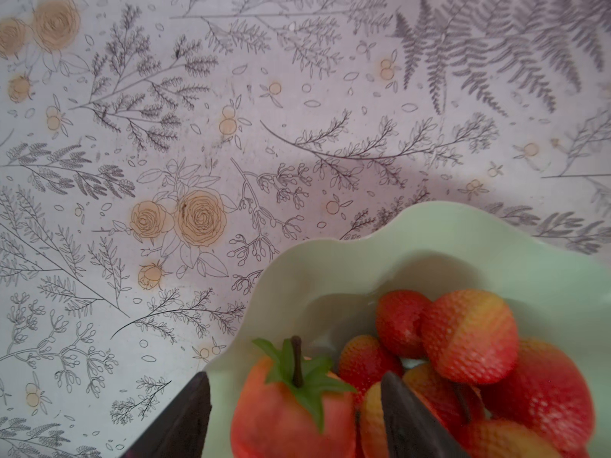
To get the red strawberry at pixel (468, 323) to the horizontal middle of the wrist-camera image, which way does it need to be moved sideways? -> left
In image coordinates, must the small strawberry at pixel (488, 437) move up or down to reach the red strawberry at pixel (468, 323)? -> up
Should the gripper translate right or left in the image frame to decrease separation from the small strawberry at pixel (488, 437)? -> right
